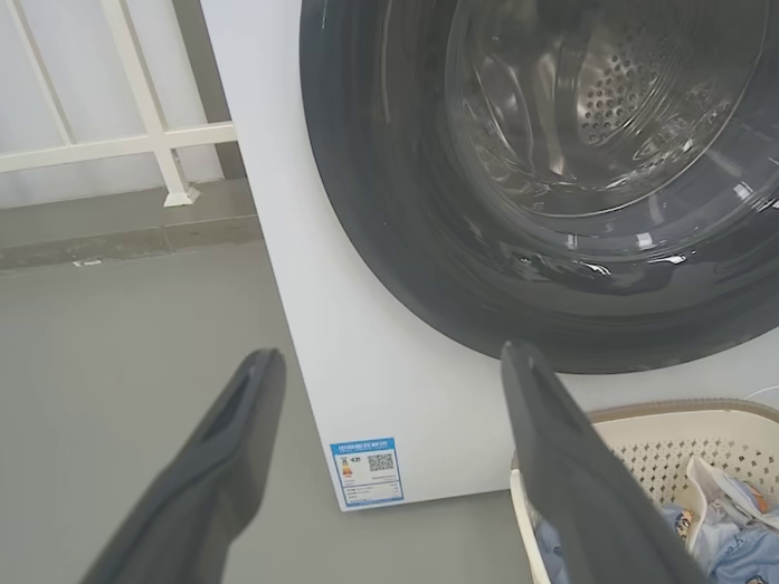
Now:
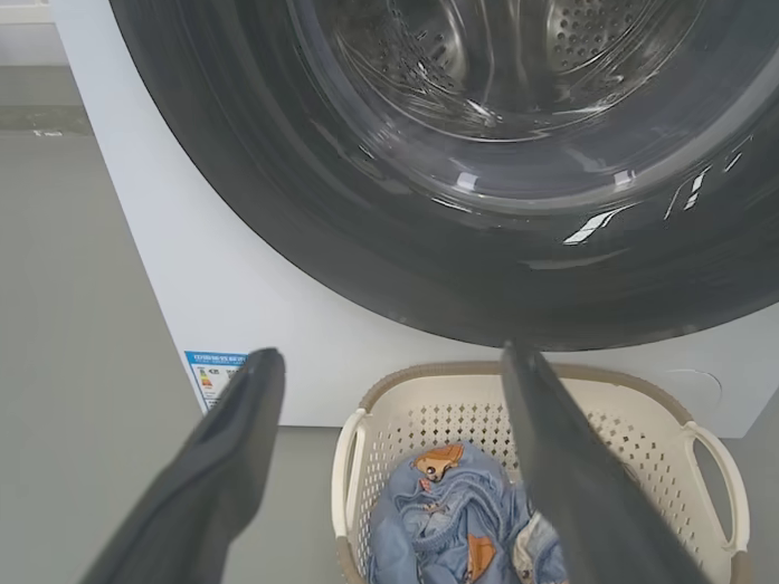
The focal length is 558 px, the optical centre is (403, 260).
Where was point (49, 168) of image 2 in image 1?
[96, 297]
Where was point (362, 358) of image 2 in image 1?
[493, 426]
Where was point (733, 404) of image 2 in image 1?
out of view
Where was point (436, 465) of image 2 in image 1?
hidden
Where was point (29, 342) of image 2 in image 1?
[129, 470]
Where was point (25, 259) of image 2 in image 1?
[98, 390]
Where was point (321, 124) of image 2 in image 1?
[470, 221]
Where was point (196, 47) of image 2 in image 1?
[378, 173]
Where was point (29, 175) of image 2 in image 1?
[78, 307]
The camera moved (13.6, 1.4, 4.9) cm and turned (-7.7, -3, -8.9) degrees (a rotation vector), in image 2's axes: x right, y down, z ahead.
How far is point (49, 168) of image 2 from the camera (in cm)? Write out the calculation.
In image 1: (96, 297)
Lens distortion: small
With the camera's turn undone = (96, 297) rotated by (7.7, 3, 8.9) degrees = (135, 177)
Disparity in x = 135 - 49 = 86 px
Pixels from centre = 135 - 403 = -268 px
Depth = (focal length × move right - pixels from centre × move ahead) / disparity = (558 × 13.6 - (-268) × 4.9) / 86 = (7588.8 - (-1313.2)) / 86 = 8902 / 86 = 103.5 cm
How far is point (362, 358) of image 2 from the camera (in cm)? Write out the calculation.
In image 1: (493, 426)
Lens distortion: small
With the camera's turn undone = (493, 426) rotated by (7.7, 3, 8.9) degrees = (499, 362)
Disparity in x = 499 - 362 = 137 px
Pixels from centre = 499 - 403 = 96 px
Depth = (focal length × move right - pixels from centre × move ahead) / disparity = (558 × 13.6 - 96 × 4.9) / 137 = (7588.8 - 470.4) / 137 = 7118.4 / 137 = 52.0 cm
